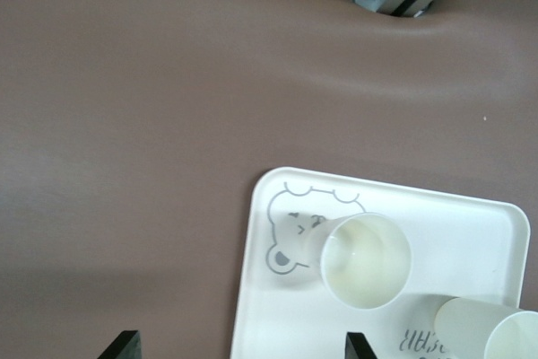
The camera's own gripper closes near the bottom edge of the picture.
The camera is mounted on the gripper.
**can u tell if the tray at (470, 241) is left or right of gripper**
right

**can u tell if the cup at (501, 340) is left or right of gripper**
right

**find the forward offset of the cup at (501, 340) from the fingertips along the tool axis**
approximately 15.9 centimeters

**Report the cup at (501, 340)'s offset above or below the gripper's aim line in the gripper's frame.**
down: 6.7 centimeters

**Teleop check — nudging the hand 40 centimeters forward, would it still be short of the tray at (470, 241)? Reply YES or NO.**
NO

